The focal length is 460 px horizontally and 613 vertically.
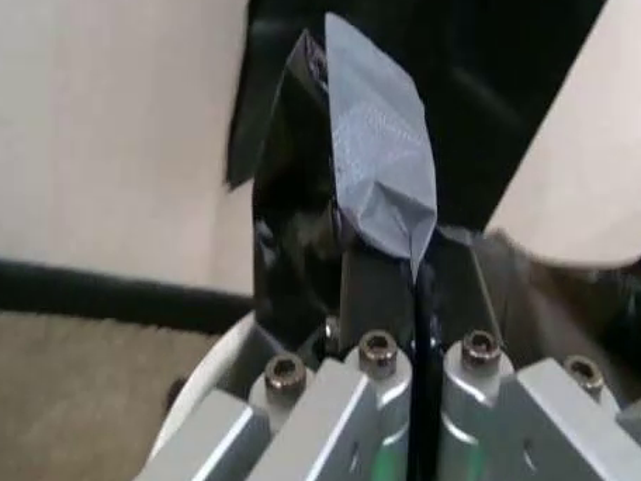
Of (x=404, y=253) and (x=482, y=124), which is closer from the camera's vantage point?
(x=404, y=253)

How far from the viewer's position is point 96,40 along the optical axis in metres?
0.376

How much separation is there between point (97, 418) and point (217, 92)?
267 mm

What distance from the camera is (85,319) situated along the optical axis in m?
0.524

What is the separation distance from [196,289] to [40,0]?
0.851 feet

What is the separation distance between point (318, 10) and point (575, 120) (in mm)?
341

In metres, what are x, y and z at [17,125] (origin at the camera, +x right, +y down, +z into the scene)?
(-0.253, -0.072, 0.403)

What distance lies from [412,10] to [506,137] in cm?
12.1

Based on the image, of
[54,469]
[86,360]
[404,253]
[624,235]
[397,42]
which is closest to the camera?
[404,253]

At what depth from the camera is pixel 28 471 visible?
0.424 m

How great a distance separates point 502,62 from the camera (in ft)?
1.182

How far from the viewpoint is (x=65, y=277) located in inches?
19.49

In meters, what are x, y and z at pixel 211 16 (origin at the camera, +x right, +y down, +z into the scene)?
(-0.088, -0.138, 0.379)

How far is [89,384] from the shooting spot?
484 millimetres

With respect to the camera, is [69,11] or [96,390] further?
[96,390]

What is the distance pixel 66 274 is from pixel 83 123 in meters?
0.144

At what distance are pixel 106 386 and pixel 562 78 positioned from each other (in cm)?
48.5

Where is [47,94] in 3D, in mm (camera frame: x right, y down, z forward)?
(-224, -90, 393)

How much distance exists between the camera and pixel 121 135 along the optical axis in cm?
42.1

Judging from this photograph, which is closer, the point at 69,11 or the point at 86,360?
the point at 69,11

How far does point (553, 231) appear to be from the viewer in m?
0.581

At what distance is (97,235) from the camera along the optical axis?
47.4cm

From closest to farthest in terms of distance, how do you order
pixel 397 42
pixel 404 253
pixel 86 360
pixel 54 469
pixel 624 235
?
pixel 404 253 < pixel 397 42 < pixel 54 469 < pixel 86 360 < pixel 624 235
